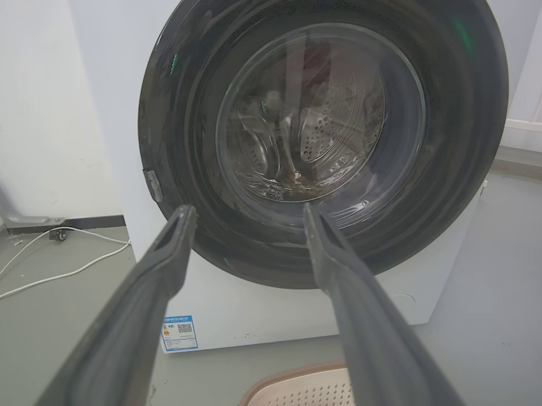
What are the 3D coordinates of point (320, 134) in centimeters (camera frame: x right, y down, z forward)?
(8.2, -11.3, 45.8)

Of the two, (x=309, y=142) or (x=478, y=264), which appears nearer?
(x=309, y=142)

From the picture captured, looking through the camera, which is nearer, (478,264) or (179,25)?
(179,25)

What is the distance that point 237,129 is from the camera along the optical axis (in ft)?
1.36

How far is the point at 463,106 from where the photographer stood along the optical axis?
1.240 feet

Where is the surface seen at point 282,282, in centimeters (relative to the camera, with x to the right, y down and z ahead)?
(1.9, 13.6, 48.2)

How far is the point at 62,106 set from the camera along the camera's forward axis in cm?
83.9

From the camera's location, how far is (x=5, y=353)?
627mm

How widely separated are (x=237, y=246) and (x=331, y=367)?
0.25m

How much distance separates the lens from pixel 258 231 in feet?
1.50

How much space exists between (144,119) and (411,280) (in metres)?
0.58

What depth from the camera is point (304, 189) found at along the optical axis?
49.7cm

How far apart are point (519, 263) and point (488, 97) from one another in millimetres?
757

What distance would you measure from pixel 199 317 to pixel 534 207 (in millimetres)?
1356

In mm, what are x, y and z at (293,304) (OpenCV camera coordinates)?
(45, 208, 574)

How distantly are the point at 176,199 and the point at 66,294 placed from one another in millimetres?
697

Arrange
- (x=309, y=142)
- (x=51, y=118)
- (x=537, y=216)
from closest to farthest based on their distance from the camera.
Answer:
(x=309, y=142)
(x=51, y=118)
(x=537, y=216)

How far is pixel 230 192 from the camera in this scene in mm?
431

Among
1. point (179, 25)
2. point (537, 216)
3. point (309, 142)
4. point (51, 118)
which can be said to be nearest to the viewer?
point (179, 25)

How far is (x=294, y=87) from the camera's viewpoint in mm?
403

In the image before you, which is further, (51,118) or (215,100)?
(51,118)

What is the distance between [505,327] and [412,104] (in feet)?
2.08

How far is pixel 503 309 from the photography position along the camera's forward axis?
2.360 feet
